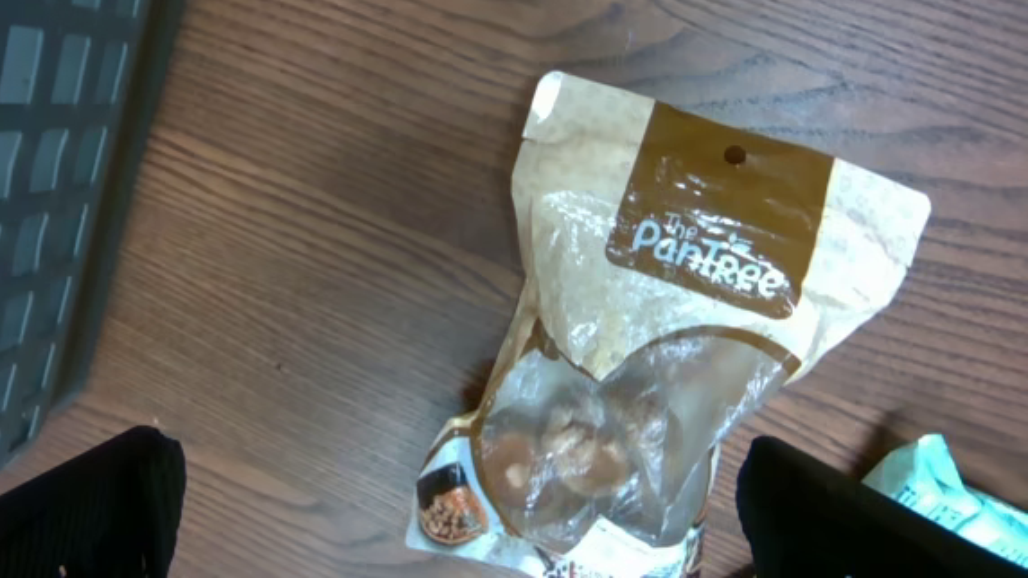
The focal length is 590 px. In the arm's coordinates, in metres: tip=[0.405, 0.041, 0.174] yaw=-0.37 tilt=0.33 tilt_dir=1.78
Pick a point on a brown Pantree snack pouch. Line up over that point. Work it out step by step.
Brown Pantree snack pouch: pixel (717, 245)
Spot straight below the gripper: (523, 272)
Offset right in the picture ≈ 0.072 m
Offset up in the picture ≈ 0.017 m
Picture right, in the arm's axes = (cos(yaw), sin(yaw)) = (cos(-0.37), sin(-0.37)) = (0.932, -0.362)
Picture up, in the arm's axes = (-sin(yaw), cos(yaw)) = (0.362, 0.932)
Move = offset right × picture right + offset up × picture up = 0.072 × (0.932, -0.362) + 0.017 × (0.362, 0.932) = (0.073, -0.010) m
Goal = tip + move = (0.405, 0.041) + (0.073, -0.010) = (0.478, 0.031) m
Length of the move = √(0.073² + (-0.010)²) = 0.074 m
Already lined up (within 0.02 m)? 0.074 ≥ 0.02, so no
